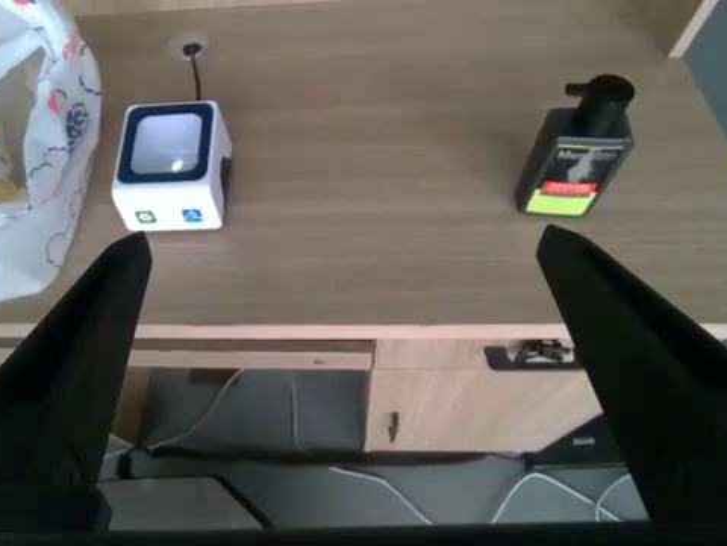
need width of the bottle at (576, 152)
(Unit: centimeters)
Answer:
6.9 cm
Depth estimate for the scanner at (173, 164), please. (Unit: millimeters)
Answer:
Maybe 453 mm.
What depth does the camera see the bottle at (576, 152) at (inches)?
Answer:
Maybe 15.4 in.
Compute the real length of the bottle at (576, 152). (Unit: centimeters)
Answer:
That's around 12.9 cm.
